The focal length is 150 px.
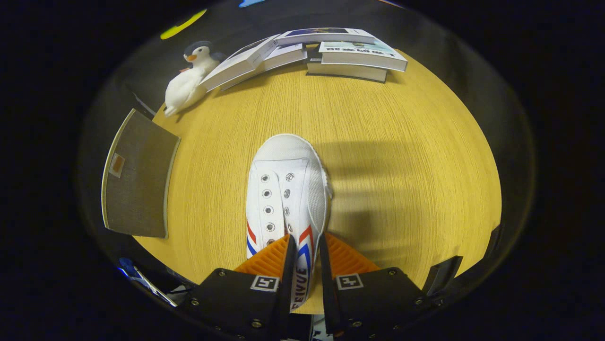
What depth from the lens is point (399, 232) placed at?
0.159m

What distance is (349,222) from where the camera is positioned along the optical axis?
0.176 metres

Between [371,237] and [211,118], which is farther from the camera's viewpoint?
[211,118]

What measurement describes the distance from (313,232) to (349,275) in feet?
0.221

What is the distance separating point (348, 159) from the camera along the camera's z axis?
0.649 ft

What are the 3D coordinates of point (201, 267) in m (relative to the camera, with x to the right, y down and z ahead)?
(-0.198, 0.195, 0.187)

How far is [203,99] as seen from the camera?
0.313 m

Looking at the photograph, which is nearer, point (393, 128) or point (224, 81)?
point (393, 128)

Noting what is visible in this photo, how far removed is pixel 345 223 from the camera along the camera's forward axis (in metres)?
0.176

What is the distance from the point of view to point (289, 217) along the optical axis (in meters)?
0.140

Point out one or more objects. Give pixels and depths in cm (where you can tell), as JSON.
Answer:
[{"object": "wooden table", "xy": [401, 142], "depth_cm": 18.9}, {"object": "plush penguin", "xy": [189, 78]}, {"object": "grey fabric storage box", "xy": [137, 175]}, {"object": "white canvas shoe", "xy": [283, 189], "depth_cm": 15.0}]

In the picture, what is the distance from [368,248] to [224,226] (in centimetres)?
20.7

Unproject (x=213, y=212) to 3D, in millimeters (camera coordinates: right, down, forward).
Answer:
(-151, 67, 213)

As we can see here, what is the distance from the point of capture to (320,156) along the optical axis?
0.206 meters

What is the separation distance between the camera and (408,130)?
19.2 cm

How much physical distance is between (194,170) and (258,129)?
15.7 cm

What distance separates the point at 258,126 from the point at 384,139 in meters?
0.200

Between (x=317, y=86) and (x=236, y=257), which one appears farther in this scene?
(x=317, y=86)
